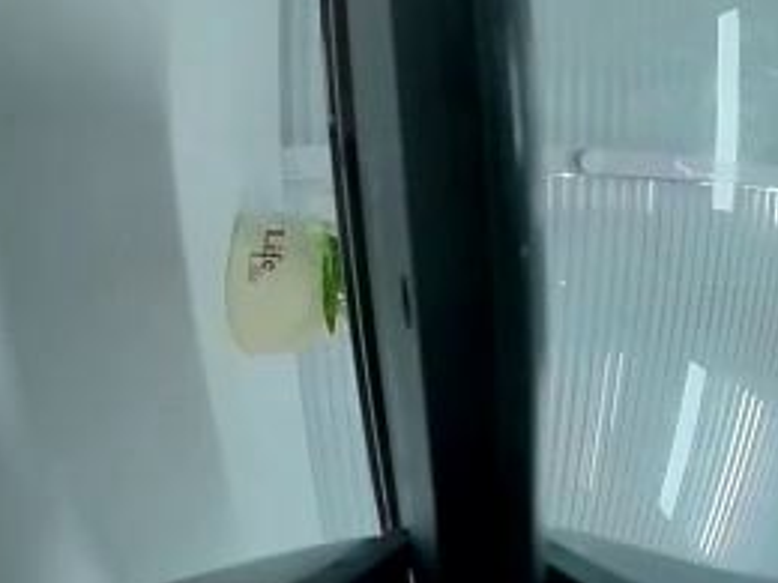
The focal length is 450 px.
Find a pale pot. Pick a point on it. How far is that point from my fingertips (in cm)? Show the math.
Where the fingertips would meet: at (478, 517), depth ≈ 11.0 cm
Pale pot: at (273, 279), depth ≈ 34.5 cm
Ahead = object depth − fingertip depth = 34.5 − 11.0 = 23.5 cm
Right of the fingertips ≈ -14.7 cm
Down from the fingertips ≈ -7.8 cm
Total distance = √(ahead² + right² + down²) = √(23.5² + (-14.7)² + (-7.8)²) = 28.8 cm
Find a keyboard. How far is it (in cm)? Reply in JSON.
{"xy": [438, 139], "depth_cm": 6.0}
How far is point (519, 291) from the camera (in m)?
0.06
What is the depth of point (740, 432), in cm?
71.2
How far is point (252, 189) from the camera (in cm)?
41.3
